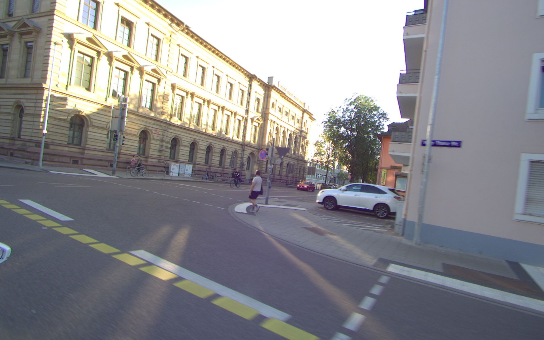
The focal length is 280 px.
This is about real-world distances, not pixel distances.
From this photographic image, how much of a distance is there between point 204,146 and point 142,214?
29.6 metres

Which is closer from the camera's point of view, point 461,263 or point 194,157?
point 461,263

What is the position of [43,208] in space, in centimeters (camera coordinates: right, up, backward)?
(-584, -77, -710)

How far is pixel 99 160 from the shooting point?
2452 centimetres

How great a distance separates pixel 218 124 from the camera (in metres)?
39.1

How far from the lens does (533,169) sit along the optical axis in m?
7.45

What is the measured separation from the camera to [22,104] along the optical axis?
21532mm

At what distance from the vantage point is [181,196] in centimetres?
1473

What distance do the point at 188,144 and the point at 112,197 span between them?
24182 mm

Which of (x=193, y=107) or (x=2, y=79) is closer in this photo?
(x=2, y=79)

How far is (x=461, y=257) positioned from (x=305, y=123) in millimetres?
58512

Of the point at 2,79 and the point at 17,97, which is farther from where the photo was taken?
the point at 2,79

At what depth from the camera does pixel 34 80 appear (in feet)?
69.9

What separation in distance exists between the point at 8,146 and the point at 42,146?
4790 mm

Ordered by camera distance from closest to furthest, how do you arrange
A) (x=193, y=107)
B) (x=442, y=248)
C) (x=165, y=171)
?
(x=442, y=248) < (x=165, y=171) < (x=193, y=107)

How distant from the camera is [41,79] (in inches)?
827

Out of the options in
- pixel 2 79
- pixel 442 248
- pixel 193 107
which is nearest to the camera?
pixel 442 248

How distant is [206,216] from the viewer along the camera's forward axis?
32.1 ft

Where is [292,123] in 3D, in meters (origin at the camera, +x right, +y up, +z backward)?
(4.10, 11.05, -58.77)

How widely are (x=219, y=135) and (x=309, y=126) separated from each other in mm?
34301

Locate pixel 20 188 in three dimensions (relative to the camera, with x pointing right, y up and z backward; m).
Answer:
(-9.02, -0.37, -9.98)

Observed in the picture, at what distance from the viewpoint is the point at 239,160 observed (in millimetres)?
44173

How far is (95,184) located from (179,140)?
63.3ft
